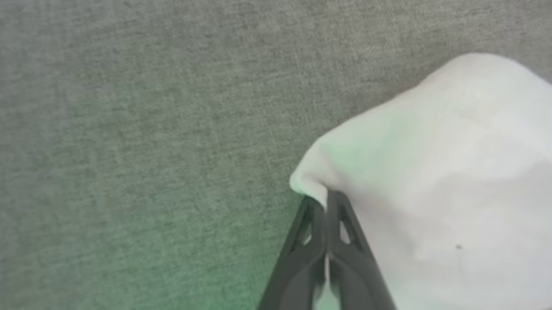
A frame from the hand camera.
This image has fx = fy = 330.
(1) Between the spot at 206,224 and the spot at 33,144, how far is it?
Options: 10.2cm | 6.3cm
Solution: 6.3cm
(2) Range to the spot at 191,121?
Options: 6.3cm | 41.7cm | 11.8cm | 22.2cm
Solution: 11.8cm
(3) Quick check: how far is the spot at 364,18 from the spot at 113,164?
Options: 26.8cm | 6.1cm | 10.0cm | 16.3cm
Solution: 10.0cm
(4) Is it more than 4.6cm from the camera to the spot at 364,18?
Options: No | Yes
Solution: Yes
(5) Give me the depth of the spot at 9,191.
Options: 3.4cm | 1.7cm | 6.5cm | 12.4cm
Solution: 12.4cm
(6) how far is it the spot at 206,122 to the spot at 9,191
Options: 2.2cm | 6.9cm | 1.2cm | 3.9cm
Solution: 6.9cm
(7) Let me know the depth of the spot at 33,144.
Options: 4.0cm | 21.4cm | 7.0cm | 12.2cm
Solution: 12.2cm
